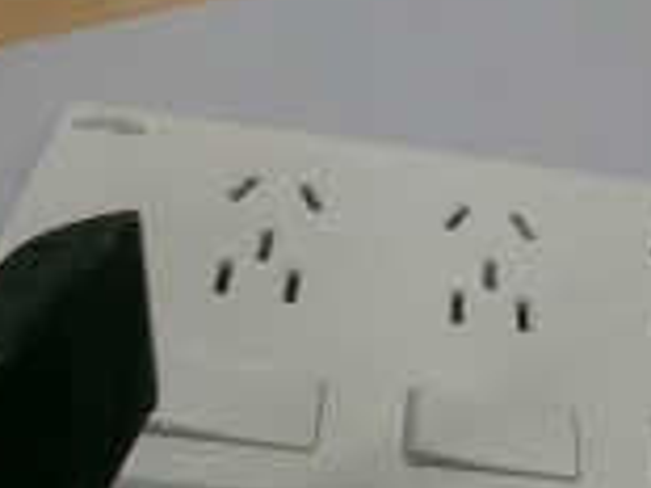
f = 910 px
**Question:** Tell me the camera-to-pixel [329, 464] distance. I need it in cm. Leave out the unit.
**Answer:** 14.9

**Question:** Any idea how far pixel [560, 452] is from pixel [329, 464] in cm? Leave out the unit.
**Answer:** 3.9

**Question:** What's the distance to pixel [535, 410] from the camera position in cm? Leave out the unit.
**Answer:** 15.6

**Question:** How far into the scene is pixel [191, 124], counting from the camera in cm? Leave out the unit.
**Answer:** 19.9

